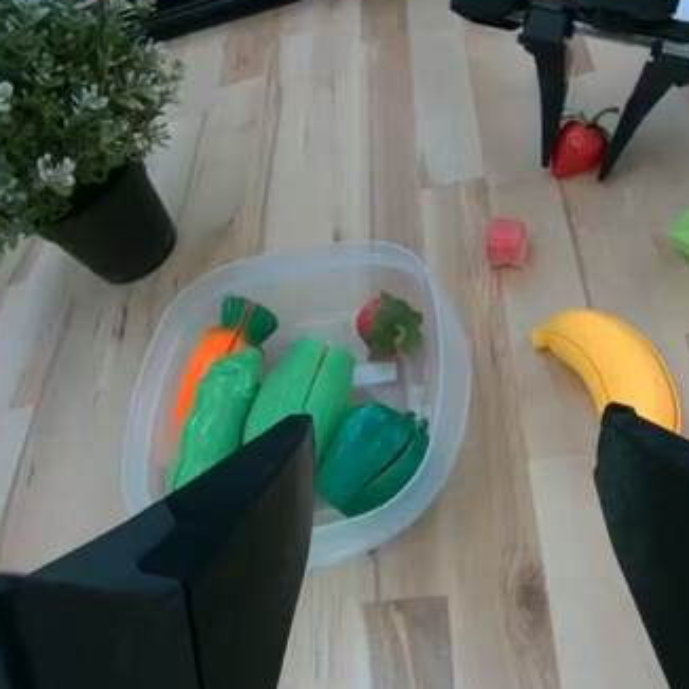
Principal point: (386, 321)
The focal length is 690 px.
**Using the camera axes x right, y down, z forward, what are the x, y, z coordinates of the carrot in inches?**
-3.8, 0.7, 14.4

